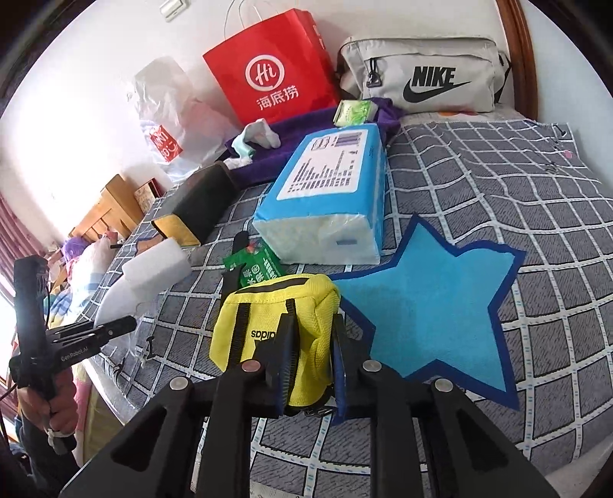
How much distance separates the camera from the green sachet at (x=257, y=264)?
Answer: That's 21.5 centimetres.
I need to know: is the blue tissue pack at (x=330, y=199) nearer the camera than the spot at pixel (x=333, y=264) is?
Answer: yes
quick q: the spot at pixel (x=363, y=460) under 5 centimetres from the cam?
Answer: no
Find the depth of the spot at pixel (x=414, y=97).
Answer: Depth: 32.7 centimetres.
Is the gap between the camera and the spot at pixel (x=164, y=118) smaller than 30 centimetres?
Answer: no
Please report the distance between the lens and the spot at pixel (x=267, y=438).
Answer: About 11.6 centimetres from the camera.
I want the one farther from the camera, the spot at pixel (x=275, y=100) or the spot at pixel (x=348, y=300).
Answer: I think the spot at pixel (x=275, y=100).
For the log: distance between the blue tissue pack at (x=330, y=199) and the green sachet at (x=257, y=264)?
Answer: Straight line: 9.7 centimetres.
